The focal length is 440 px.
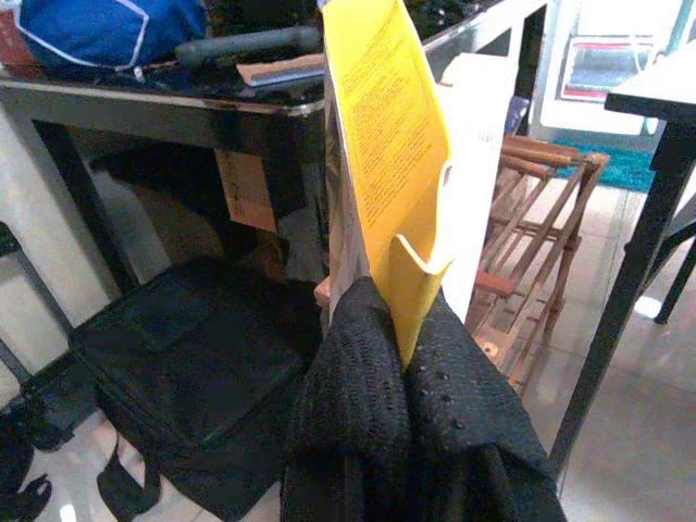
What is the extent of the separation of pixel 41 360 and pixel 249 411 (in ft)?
1.92

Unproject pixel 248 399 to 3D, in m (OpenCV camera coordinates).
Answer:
(-0.162, 0.216, 0.675)

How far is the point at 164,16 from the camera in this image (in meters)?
0.63

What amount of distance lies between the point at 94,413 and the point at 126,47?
722mm

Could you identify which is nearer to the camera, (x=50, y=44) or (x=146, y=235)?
(x=50, y=44)

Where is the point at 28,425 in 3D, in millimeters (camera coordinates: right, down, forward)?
(-620, 317, 826)

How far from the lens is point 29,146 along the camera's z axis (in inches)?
33.06

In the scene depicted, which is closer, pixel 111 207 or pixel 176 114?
pixel 176 114

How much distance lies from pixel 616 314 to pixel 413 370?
1.728ft

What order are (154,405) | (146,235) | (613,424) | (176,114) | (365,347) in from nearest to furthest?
(365,347), (176,114), (154,405), (613,424), (146,235)

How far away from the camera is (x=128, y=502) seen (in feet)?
2.49

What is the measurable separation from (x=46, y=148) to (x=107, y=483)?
24.77 inches

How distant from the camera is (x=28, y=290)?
0.89 metres

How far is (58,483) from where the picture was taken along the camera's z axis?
80.9 centimetres

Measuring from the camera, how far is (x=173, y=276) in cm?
90.9

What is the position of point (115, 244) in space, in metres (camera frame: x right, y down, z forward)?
(-0.531, -0.035, 0.971)

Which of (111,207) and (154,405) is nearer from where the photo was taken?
(154,405)

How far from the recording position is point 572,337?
1.00 m

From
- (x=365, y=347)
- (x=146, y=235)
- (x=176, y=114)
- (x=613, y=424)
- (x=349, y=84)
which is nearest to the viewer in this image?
(x=365, y=347)

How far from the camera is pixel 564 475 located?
0.77 metres

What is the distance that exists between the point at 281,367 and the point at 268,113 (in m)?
0.41

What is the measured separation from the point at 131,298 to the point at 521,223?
74.1 centimetres

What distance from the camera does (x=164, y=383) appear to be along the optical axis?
0.72 m
